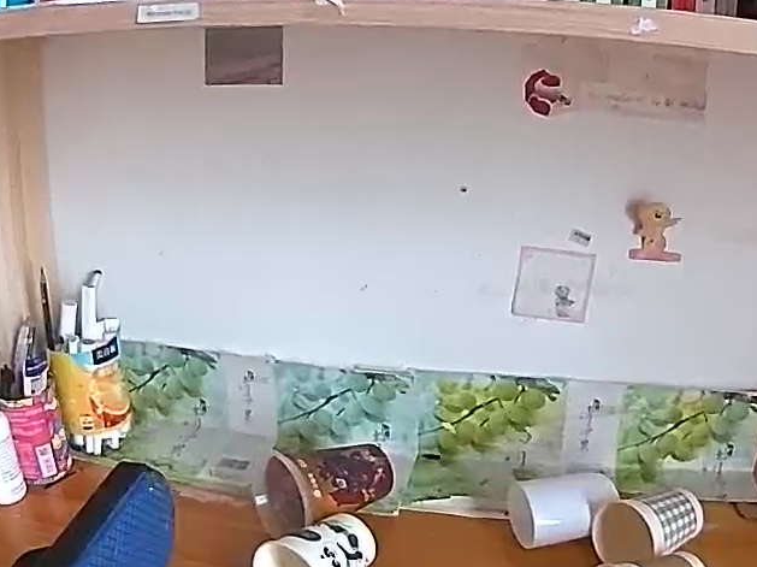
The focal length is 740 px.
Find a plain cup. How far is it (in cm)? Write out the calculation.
Position in the image: (561, 508)
Edges: (508, 517), (617, 499)
Apparent size = √((617 − 508)² + (517 − 499)²) = 110 px
Physical size ≈ 10.0 cm
Depth = focal length × physical size / apparent size = 740 × 10.0 / 110 = 67.3 cm
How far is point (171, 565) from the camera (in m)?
0.57
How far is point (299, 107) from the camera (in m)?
0.69
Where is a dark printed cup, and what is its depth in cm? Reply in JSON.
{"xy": [326, 484], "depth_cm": 61.4}
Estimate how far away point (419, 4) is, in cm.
35.4
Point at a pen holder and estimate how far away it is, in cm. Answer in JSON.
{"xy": [31, 421], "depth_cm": 63.0}
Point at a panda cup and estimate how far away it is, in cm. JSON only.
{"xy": [314, 566], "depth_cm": 51.1}
